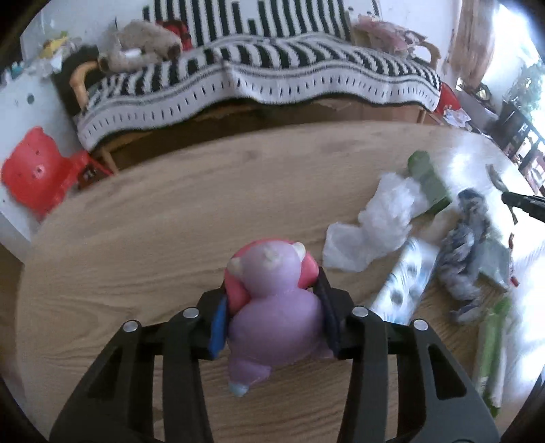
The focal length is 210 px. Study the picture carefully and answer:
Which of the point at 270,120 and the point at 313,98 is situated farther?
the point at 270,120

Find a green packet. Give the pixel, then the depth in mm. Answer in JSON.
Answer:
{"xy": [429, 181], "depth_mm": 178}

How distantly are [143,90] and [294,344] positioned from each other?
30.41 inches

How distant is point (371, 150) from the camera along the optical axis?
0.795ft

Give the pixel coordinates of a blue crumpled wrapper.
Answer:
(467,245)

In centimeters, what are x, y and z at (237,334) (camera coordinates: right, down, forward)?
(-1.5, 4.8, 7.9)

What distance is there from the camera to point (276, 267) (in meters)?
0.088

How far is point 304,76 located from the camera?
0.581 metres

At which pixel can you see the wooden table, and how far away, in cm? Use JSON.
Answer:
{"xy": [153, 222], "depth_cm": 18.7}

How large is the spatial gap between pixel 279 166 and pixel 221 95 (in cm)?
52.9

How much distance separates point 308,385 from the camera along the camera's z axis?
0.354 feet

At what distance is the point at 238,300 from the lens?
0.090 m

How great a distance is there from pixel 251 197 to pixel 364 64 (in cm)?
77.5

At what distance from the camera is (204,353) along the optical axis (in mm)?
61

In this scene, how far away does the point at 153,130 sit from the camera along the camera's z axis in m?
0.600

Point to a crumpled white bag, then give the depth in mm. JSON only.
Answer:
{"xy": [378, 222], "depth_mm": 147}

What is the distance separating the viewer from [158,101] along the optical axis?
1.737ft

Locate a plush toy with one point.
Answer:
(143,48)

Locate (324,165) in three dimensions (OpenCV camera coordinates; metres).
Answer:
(0.057, -0.062, 0.224)

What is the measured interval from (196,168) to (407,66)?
3.307 feet

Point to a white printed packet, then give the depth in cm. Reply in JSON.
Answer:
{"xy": [405, 286], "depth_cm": 12.0}

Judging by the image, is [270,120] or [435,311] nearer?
[435,311]
